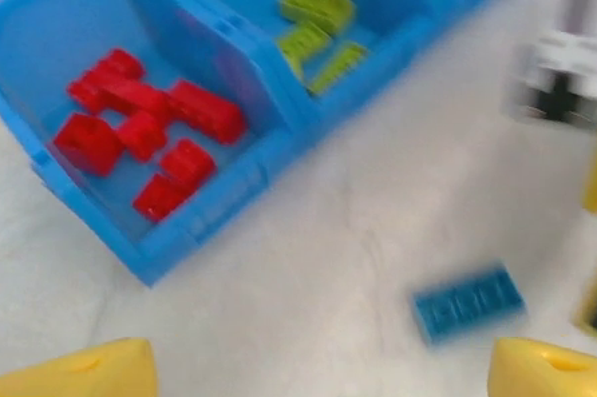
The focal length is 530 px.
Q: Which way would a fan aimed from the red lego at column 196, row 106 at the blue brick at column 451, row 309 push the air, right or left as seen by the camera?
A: right
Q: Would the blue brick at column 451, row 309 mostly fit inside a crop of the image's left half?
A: no
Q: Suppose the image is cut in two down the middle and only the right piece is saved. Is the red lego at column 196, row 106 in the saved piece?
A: no
